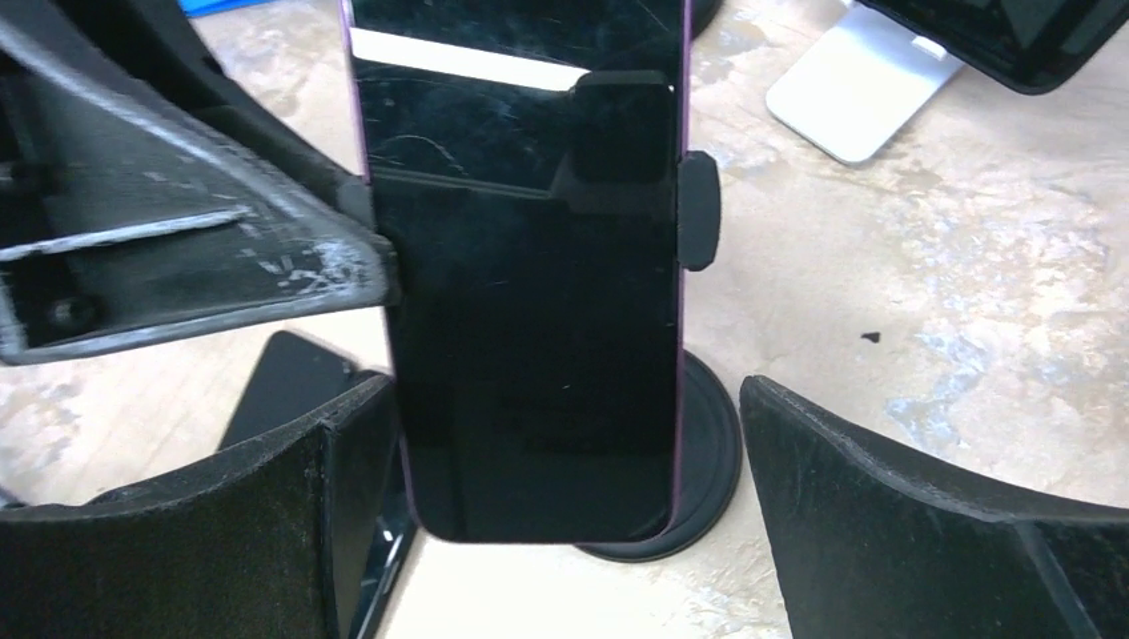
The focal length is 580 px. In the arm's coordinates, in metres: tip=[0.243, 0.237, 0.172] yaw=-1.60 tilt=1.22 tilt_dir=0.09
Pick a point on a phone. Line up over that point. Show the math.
Phone: at (523, 92)
Going straight down, the gripper lands at: (569, 387)
Offset right in the image ≈ 0.005 m (measured in the arm's xy plane; from this camera angle, the point appears left of the landing spot)
Offset up in the image ≈ 0.053 m
Image right, in the arm's axes = (cos(yaw), sin(yaw)) = (cos(-1.60), sin(-1.60)) = (-0.029, -1.000)
Image up, in the arm's axes = (-sin(yaw), cos(yaw)) = (1.000, -0.029)
Move = offset right * image right + offset up * image up = 0.005 * (-0.029, -1.000) + 0.053 * (1.000, -0.029) = (0.053, -0.007) m
Goal = tip + move = (0.243, 0.237) + (0.053, -0.007) = (0.296, 0.230) m
Distance to move = sqrt(0.053^2 + (-0.007)^2) = 0.053 m
Lined up before moving (within 0.02 m)? 0.053 >= 0.02, so no
